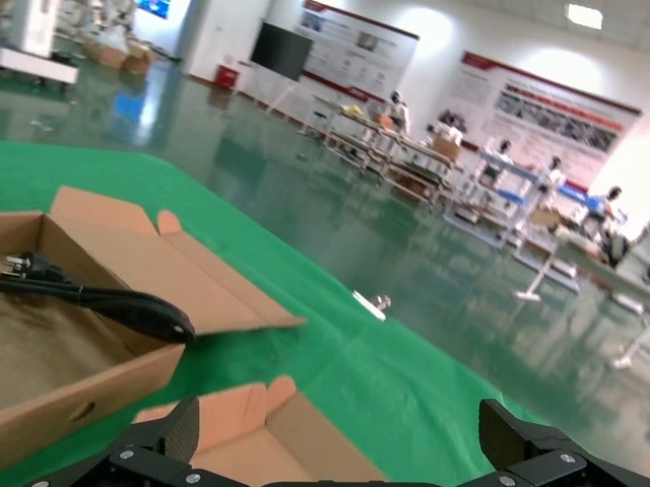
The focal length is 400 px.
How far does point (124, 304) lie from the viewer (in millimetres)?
334

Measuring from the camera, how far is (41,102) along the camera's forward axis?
3.453 meters

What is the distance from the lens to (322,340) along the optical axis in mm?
531

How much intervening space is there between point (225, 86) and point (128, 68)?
4.930 feet

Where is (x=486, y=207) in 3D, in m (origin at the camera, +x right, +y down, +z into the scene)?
(1.985, -0.473, 4.929)

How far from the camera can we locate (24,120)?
298.6 cm

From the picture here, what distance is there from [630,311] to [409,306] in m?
2.980

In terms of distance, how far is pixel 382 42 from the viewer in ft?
19.016

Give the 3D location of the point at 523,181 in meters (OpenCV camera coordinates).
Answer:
(2.361, -0.775, 4.757)

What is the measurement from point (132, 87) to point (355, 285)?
4.290 m

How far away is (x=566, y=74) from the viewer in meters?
4.679

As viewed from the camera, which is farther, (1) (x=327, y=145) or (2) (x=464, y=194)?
(1) (x=327, y=145)

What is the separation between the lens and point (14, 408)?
243 mm

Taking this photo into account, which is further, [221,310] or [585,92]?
[585,92]

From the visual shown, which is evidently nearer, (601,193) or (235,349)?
(235,349)

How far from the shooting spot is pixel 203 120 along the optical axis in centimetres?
490.8

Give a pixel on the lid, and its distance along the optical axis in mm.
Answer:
(254, 425), 359 mm

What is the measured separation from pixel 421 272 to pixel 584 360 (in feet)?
4.247
